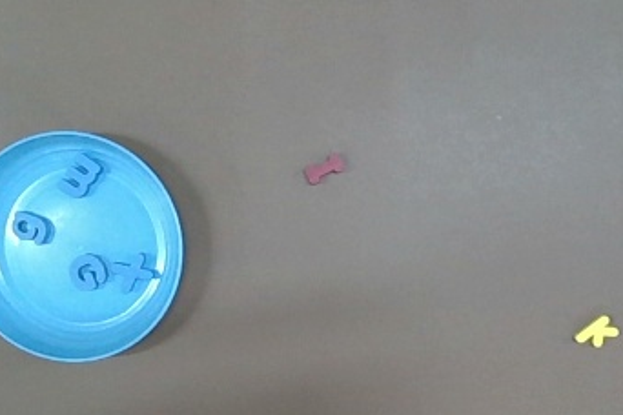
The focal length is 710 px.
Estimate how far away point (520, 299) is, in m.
0.618
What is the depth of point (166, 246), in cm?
61.5
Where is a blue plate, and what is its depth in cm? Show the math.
Pixel: (70, 230)
Endpoints: (70, 131), (70, 361)
Size in the image = 361 − 131 = 230 px
Real size ≈ 19.7 cm
Distance = focal length × real size / size in the image = 710 × 19.7 / 230 = 60.8 cm
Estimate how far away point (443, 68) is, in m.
0.600
